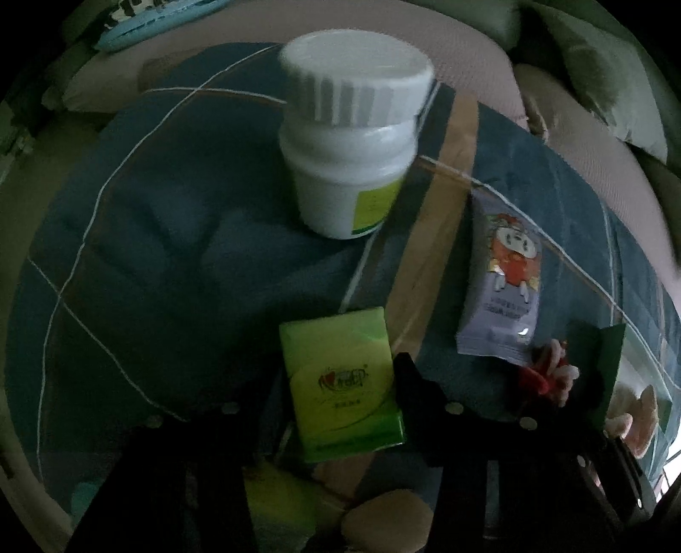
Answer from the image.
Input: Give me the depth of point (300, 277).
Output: 12.2 cm
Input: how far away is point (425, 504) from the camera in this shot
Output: 9.1 cm
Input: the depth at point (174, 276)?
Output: 11.6 cm
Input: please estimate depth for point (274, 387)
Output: 8.5 cm
